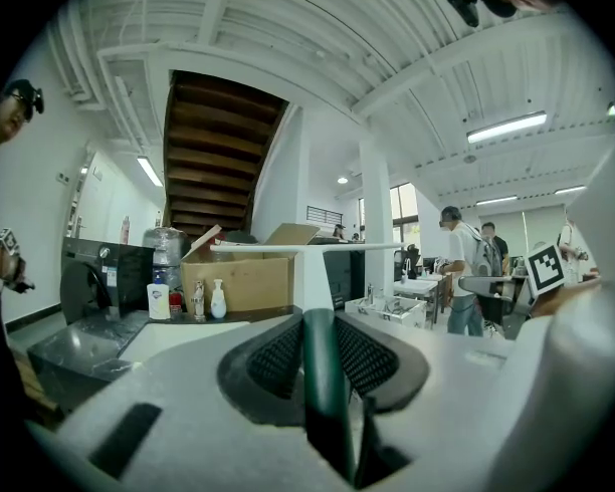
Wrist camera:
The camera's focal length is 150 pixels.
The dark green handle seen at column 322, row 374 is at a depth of 2.9 inches.
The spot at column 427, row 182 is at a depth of 110.6 inches.
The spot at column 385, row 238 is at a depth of 55.4 inches.
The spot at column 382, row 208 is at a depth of 56.2 inches.
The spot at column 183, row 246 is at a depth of 58.4 inches.
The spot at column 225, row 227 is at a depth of 96.3 inches.
